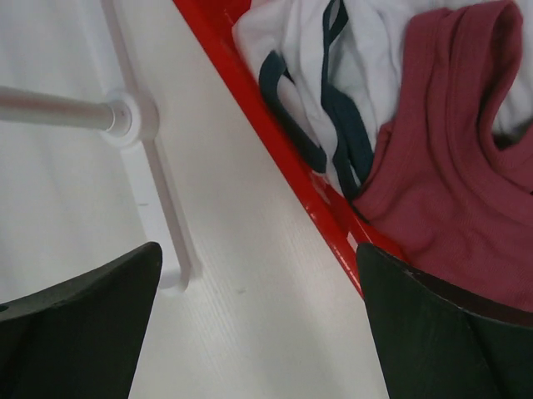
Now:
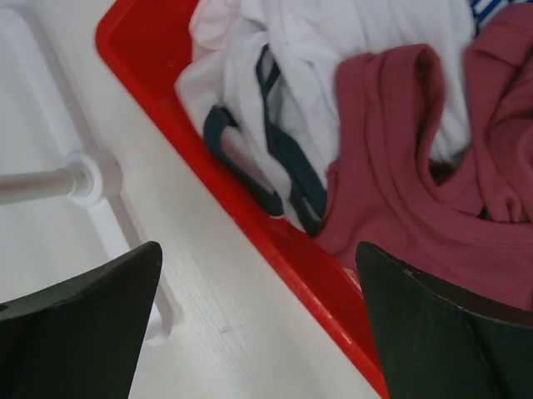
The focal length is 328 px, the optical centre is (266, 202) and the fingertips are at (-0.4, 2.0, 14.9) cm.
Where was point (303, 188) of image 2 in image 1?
[350, 148]
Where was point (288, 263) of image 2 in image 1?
[326, 221]
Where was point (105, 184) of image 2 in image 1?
[142, 126]
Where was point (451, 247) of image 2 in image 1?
[499, 221]
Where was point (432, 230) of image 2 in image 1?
[482, 201]
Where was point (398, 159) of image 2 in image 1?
[457, 123]
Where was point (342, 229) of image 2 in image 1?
[385, 193]
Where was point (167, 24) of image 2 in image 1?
out of view
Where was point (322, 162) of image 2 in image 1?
[375, 122]
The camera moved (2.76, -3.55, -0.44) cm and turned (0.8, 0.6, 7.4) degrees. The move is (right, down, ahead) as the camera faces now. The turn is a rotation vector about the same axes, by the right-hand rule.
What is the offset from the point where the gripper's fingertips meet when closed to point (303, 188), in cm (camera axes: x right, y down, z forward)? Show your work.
In image 1: (350, 148)
Lens distortion: small
With the camera's turn undone = (350, 148) rotated by (-0.8, -0.6, -7.4) degrees = (339, 143)
Disparity in y = 143 - 188 = -45 px
Pixels from centre = 143 - 202 = -59 px
Depth = (focal length × move down - pixels from centre × move ahead) / disparity = (328 × (-3.55) - (-59) × (-0.44)) / (-45) = (-1164.4 - 25.96) / (-45) = -1190.36 / (-45) = 26.5 cm
Right of the camera = (x - centre x) × depth / focal length = (303 - 266) × 26.5 / 328 = 3.0 cm
Down from the camera = (y - centre y) × depth / focal length = (188 - 202) × 26.5 / 328 = -1.1 cm
From the fingertips = (right, down, depth) - fingertips = (3.0, -1.1, 26.5) - (-0.4, 2.0, 14.9) = (3.4, -3.1, 11.6) cm
Between the fingers? no
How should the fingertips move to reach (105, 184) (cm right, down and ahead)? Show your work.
In image 1: (142, 126)
Lens distortion: small
With the camera's turn undone = (142, 126) rotated by (-0.8, -0.6, -7.4) degrees = (130, 147)
Disparity in y = 147 - 184 = -37 px
Pixels from centre = 147 - 202 = -55 px
Depth = (focal length × move down - pixels from centre × move ahead) / disparity = (328 × (-3.55) - (-55) × (-0.44)) / (-37) = (-1164.4 - 24.2) / (-37) = -1188.6 / (-37) = 32.1 cm
Right of the camera ≈ -15.9 cm
Down from the camera ≈ -1.8 cm
From the fingertips = (right, down, depth) - fingertips = (-15.9, -1.8, 32.1) - (-0.4, 2.0, 14.9) = (-15.5, -3.8, 17.2) cm
Between the fingers? no
